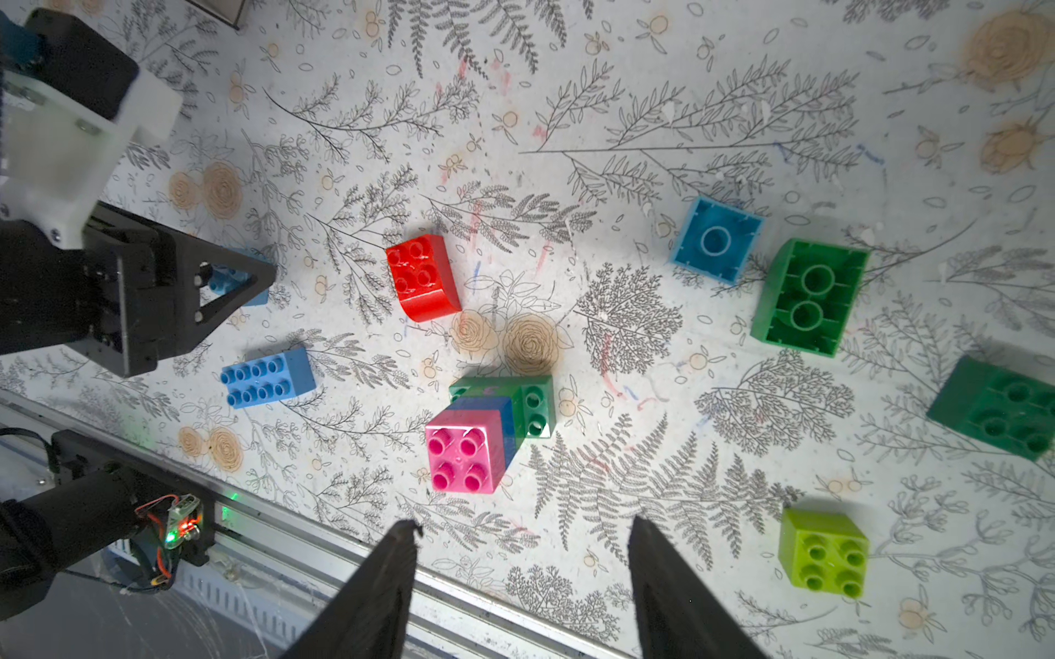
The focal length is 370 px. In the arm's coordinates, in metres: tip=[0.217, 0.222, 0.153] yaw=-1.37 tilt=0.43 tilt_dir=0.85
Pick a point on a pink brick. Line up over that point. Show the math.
Pink brick: at (463, 433)
Spot straight below the gripper: (585, 387)
Offset right in the picture ≈ -0.047 m
Offset up in the picture ≈ -0.004 m
Picture right, in the arm's axes = (cos(yaw), sin(yaw)) = (cos(-1.37), sin(-1.37)) = (0.199, -0.980)
Picture up, in the arm's axes = (-sin(yaw), cos(yaw)) = (0.980, 0.199)
Move = offset right × picture right + offset up × picture up = -0.047 × (0.199, -0.980) + (-0.004) × (0.980, 0.199) = (-0.013, 0.045) m
New position = tip + move = (0.217, 0.222) + (-0.013, 0.045) = (0.204, 0.267) m
Distance to move = √((-0.013)² + 0.045²) = 0.047 m
Lined up already (within 0.02 m)? 0.047 ≥ 0.02, so no
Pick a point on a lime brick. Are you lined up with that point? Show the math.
Lime brick: at (822, 554)
Spot straight below the gripper: (585, 387)
Offset right in the picture ≈ 0.124 m
Offset up in the picture ≈ -0.067 m
Picture right, in the arm's axes = (cos(yaw), sin(yaw)) = (cos(-1.37), sin(-1.37)) = (0.199, -0.980)
Picture up, in the arm's axes = (-sin(yaw), cos(yaw)) = (0.980, 0.199)
Move = offset right × picture right + offset up × picture up = 0.124 × (0.199, -0.980) + (-0.067) × (0.980, 0.199) = (-0.041, -0.135) m
New position = tip + move = (0.217, 0.222) + (-0.041, -0.135) = (0.176, 0.087) m
Distance to move = √((-0.041)² + (-0.135)²) = 0.141 m
Lined up (within 0.02 m)? 0.141 ≥ 0.02, so no
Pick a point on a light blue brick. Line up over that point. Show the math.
Light blue brick: at (265, 380)
Spot straight below the gripper: (585, 387)
Offset right in the picture ≈ -0.231 m
Offset up in the picture ≈ -0.009 m
Picture right, in the arm's axes = (cos(yaw), sin(yaw)) = (cos(-1.37), sin(-1.37)) = (0.199, -0.980)
Picture up, in the arm's axes = (-sin(yaw), cos(yaw)) = (0.980, 0.199)
Move = offset right × picture right + offset up × picture up = -0.231 × (0.199, -0.980) + (-0.009) × (0.980, 0.199) = (-0.055, 0.225) m
New position = tip + move = (0.217, 0.222) + (-0.055, 0.225) = (0.162, 0.447) m
Distance to move = √((-0.055)² + 0.225²) = 0.232 m
Lined up already (within 0.02 m)? 0.232 ≥ 0.02, so no
